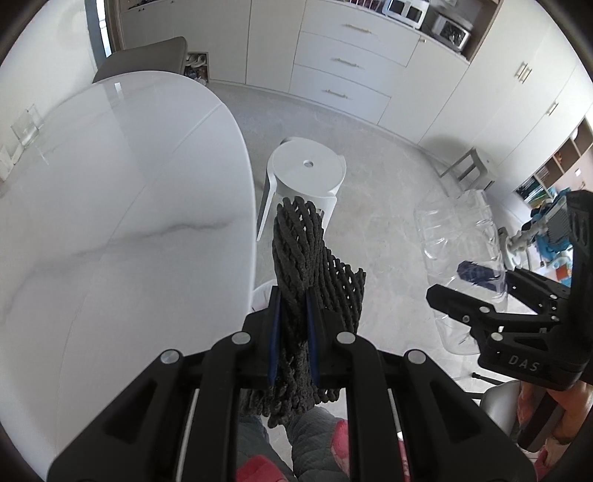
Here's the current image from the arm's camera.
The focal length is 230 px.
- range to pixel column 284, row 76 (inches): 58.7
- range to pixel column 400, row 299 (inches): 42.1
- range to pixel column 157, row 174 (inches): 11.9
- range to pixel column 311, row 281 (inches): 4.9
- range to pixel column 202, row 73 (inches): 62.7
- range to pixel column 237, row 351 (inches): 2.7
